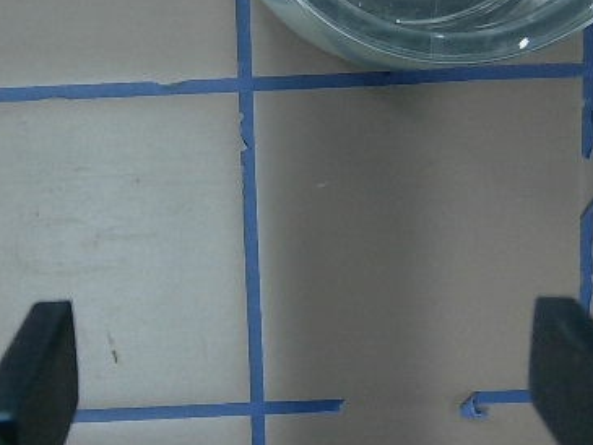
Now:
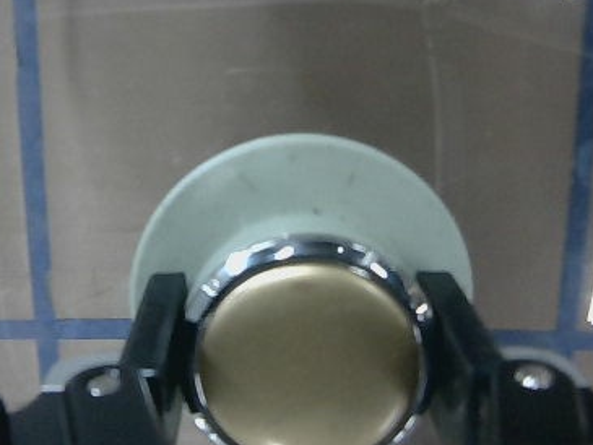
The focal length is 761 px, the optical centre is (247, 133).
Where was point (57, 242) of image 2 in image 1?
out of view
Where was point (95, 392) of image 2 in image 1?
on the gripper
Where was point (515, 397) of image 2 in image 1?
on the gripper
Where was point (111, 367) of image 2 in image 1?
on the gripper
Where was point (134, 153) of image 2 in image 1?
out of view
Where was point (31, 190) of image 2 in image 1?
out of view
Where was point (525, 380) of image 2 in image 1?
on the gripper
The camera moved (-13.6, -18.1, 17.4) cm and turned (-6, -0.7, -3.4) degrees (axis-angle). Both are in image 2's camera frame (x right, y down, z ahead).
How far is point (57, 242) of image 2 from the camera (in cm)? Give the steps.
Match in image 1: out of view, so can't triangulate
Depth by eye ≈ 34.1 cm
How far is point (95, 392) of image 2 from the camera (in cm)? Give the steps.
Match in image 1: it moves with the camera, so can't triangulate
Depth by eye ≈ 10.7 cm
